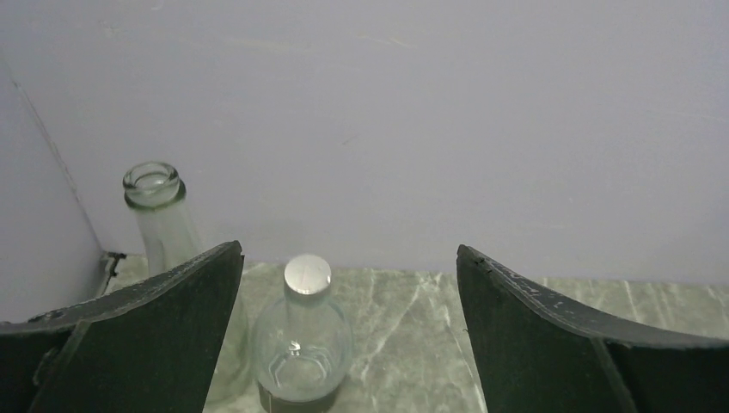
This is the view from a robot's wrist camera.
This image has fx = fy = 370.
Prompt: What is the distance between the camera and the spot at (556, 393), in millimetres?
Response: The depth is 72 millimetres.

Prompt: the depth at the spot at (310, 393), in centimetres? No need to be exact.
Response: Somewhere near 32 centimetres.

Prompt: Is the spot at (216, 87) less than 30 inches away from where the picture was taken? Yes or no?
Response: yes

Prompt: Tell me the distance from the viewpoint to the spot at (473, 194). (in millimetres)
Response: About 472 millimetres.

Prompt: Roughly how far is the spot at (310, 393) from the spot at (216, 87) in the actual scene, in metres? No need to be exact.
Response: Somewhere around 0.30 metres.

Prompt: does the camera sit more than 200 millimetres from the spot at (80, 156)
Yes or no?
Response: yes

